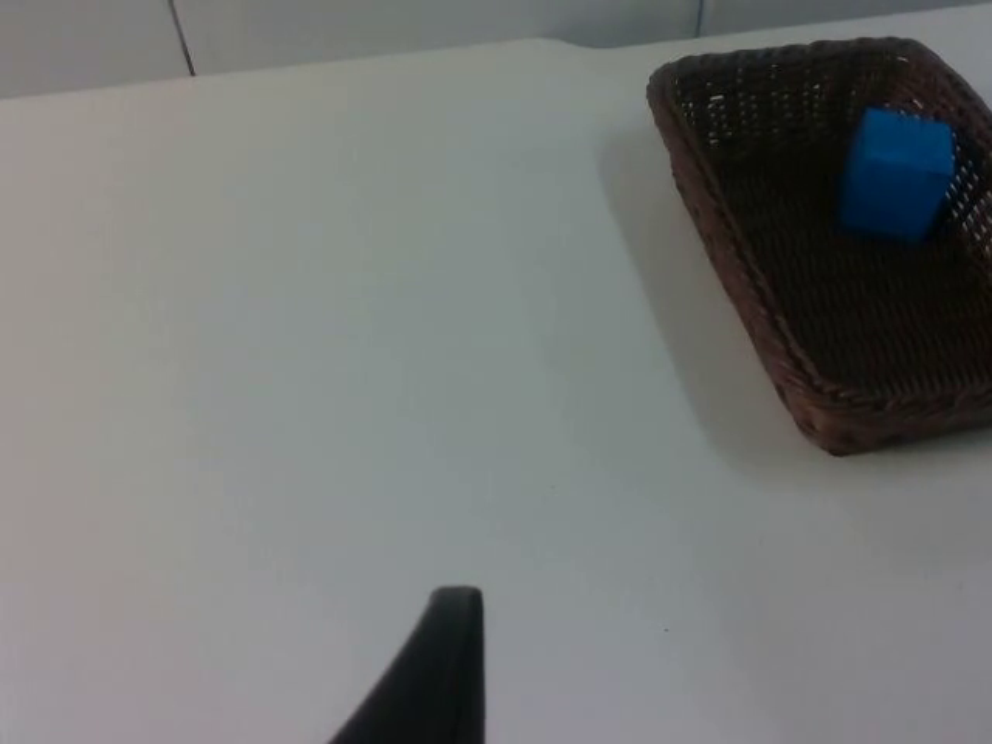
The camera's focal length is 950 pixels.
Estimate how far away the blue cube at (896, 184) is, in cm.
53.7
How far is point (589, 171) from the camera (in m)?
0.640
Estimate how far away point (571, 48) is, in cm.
74.0
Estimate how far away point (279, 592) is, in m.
0.438
